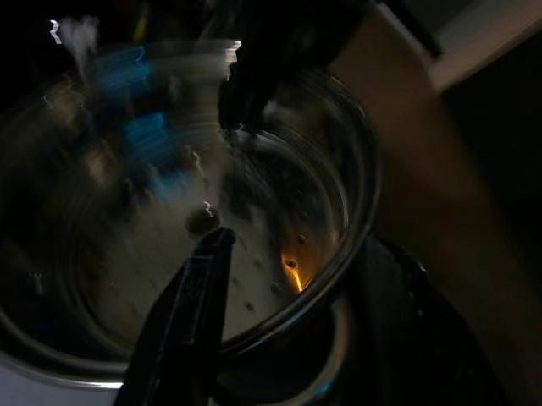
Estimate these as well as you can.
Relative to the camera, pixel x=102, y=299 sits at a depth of 15.8 cm.
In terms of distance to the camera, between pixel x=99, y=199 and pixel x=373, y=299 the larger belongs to pixel x=99, y=199.
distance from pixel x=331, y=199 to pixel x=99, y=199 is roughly 12.2 cm
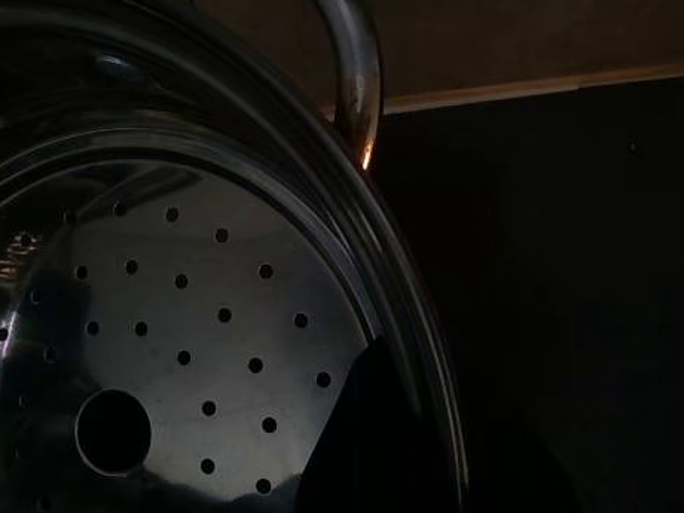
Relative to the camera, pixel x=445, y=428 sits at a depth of 7.4 cm.
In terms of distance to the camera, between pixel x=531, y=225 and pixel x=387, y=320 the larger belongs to pixel x=531, y=225.
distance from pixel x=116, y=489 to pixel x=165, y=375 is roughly 4.1 cm
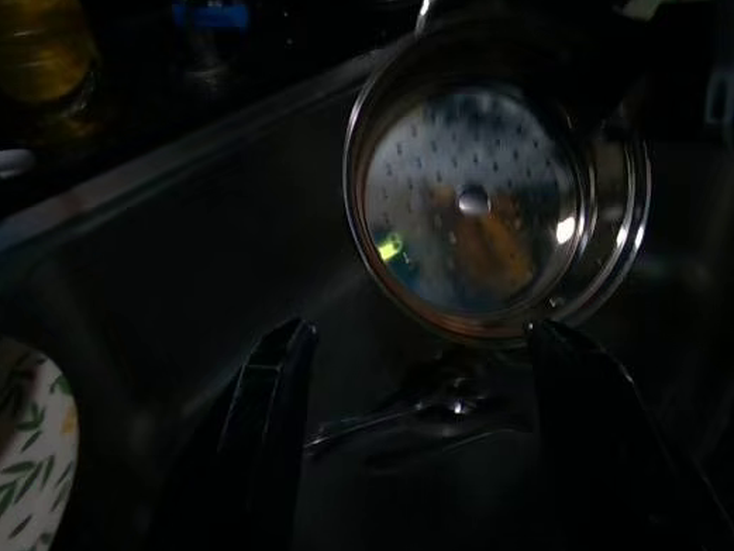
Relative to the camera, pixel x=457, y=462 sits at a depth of 43.6 cm.
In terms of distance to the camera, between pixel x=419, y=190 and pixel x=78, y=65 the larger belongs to pixel x=78, y=65.
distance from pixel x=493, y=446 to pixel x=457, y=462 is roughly 3.3 cm
